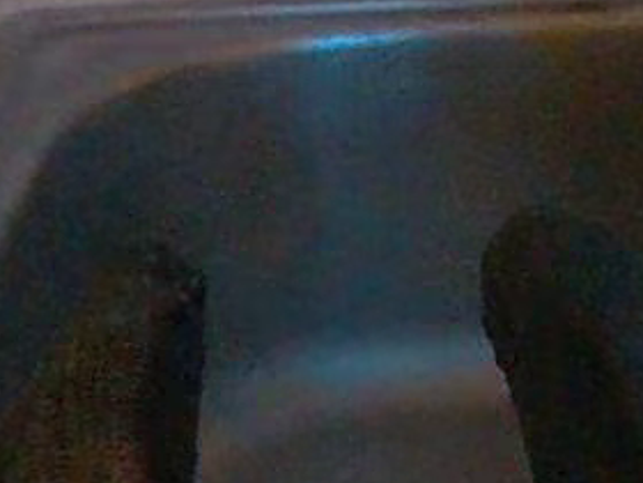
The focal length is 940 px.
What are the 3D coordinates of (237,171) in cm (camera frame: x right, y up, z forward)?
(-3.1, 2.6, 34.5)

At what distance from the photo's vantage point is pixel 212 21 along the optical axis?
0.36 metres

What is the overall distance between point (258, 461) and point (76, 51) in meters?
0.17

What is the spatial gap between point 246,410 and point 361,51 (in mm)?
148

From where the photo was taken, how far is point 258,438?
0.37m

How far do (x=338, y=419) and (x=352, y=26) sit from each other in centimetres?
15.9

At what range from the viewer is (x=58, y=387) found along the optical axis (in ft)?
0.24

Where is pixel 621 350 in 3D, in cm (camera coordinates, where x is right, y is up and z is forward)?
(2.4, -0.9, 7.5)

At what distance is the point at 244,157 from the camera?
1.132ft

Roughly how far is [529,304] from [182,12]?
29.6 centimetres

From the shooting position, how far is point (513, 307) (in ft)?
0.32

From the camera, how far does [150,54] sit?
33.5 centimetres

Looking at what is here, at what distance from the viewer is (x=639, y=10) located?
0.37 m

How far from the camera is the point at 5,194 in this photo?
0.806 ft

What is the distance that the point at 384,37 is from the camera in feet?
1.17

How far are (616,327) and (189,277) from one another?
0.04 metres

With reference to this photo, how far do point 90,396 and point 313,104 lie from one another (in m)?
0.29

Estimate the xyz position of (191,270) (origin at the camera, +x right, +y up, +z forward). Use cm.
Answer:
(-1.3, -0.3, 9.3)
